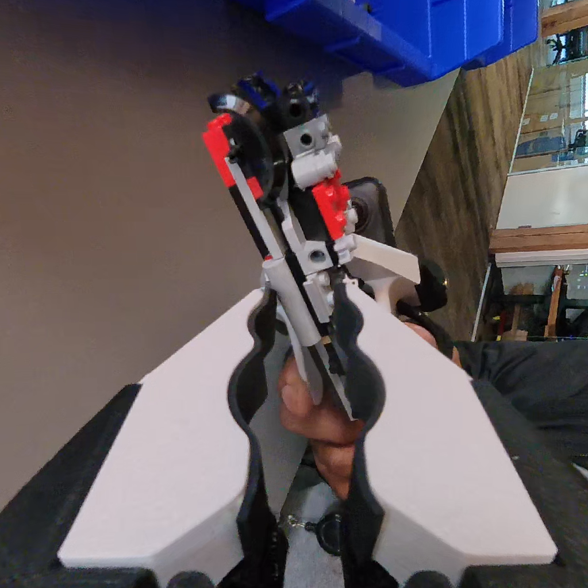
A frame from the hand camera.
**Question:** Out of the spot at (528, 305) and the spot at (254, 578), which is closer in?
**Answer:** the spot at (254, 578)

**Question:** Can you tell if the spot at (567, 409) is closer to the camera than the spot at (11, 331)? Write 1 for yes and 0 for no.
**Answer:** 0

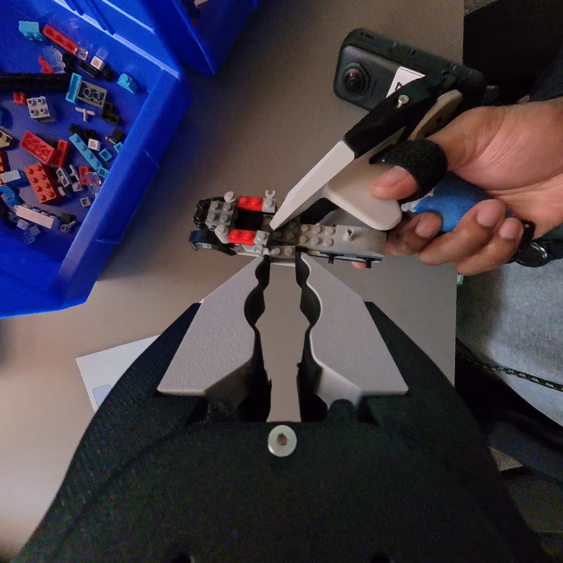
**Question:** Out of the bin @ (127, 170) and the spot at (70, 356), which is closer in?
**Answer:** the bin @ (127, 170)

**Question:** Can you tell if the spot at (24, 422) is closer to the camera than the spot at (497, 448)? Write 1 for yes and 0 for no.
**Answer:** 1

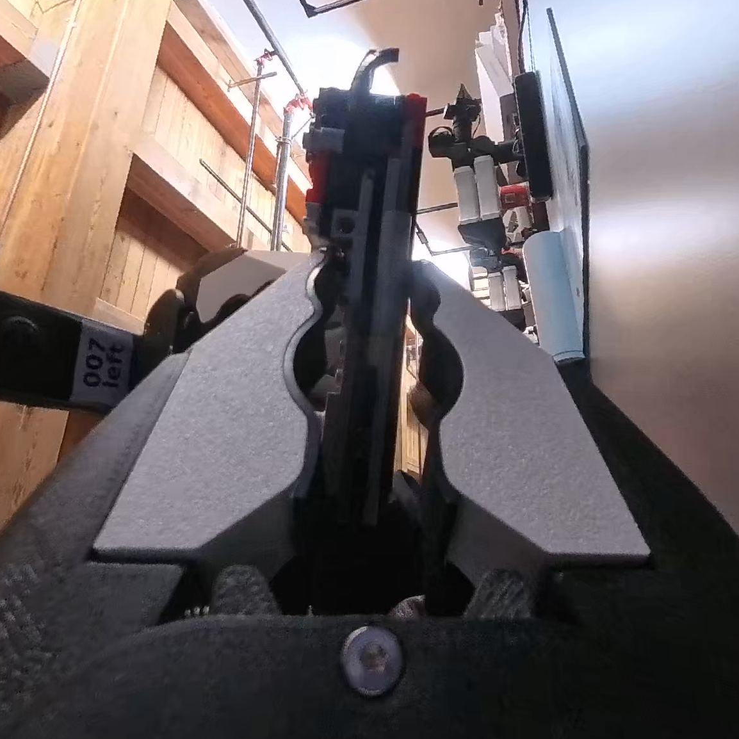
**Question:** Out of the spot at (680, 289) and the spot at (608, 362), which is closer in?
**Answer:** the spot at (680, 289)

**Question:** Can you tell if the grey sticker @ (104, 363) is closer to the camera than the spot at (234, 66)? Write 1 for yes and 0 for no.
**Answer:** 1

